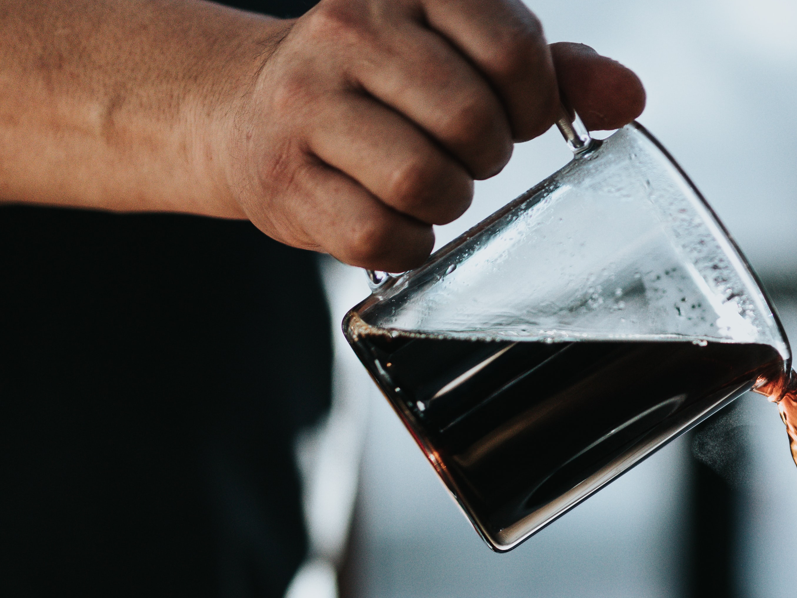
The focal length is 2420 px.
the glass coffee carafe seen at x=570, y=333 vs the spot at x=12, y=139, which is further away spot at x=12, y=139
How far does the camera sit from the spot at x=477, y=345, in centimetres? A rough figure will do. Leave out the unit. 67
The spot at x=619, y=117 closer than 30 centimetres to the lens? No.
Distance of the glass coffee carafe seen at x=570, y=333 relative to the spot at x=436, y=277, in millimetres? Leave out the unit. 46
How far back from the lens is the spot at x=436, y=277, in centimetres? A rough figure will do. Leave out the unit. 68
